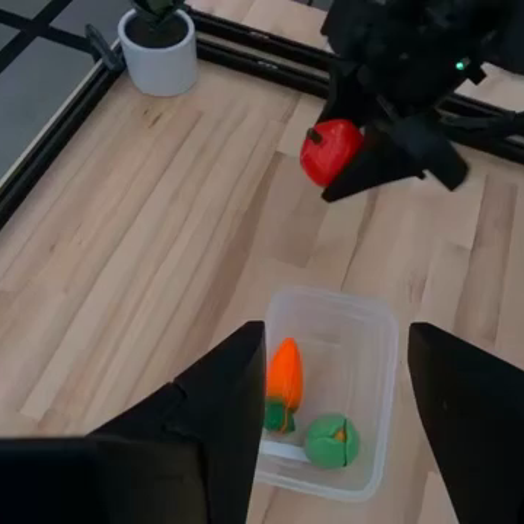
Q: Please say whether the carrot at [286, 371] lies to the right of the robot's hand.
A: no
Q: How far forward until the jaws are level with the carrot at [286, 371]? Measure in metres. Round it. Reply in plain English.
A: I'd say 0.29 meters.
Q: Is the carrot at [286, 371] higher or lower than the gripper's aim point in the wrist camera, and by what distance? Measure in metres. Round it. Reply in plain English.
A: Estimate: 0.19 meters down.
